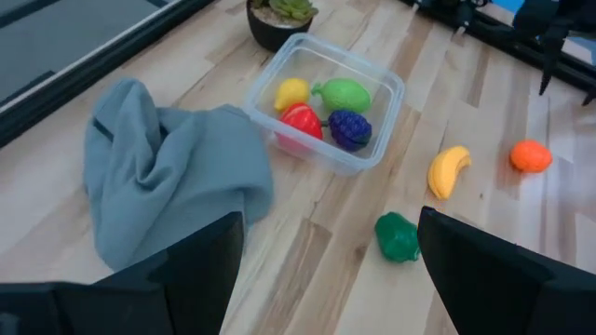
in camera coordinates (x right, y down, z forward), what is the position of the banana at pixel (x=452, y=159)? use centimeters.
(20.5, -1.5, 40.7)

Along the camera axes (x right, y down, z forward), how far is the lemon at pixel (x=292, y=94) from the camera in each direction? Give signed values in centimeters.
(-1.1, -10.0, 39.4)

